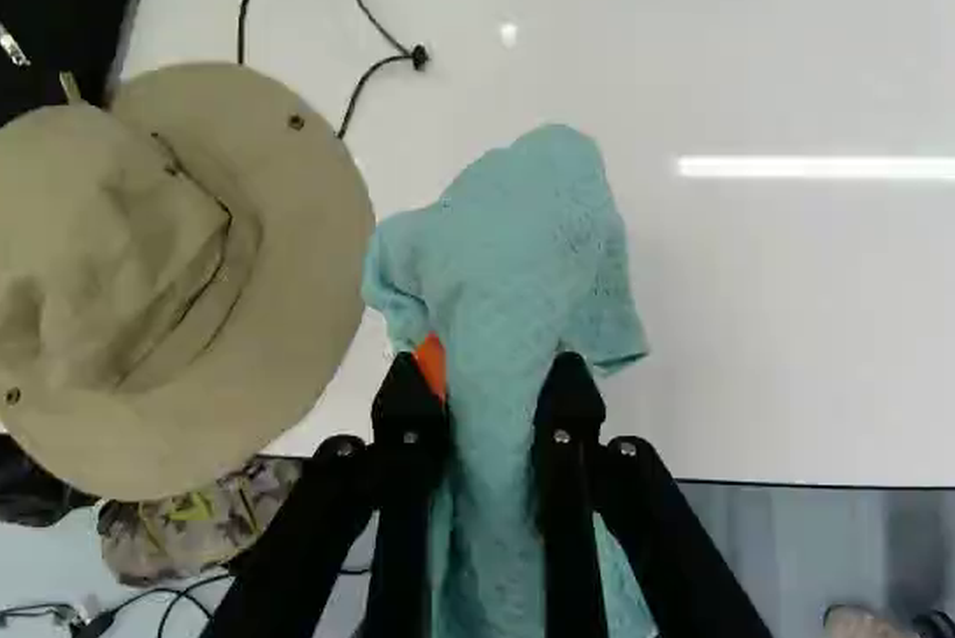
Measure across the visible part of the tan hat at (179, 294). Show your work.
Physical size ≈ 23.7 cm
Opposite edges: (91, 107), (253, 452)
Apparent size = √((253 - 91)² + (452 - 107)²) = 381 px
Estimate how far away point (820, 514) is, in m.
0.88
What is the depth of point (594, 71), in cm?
31.4
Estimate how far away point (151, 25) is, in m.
0.37
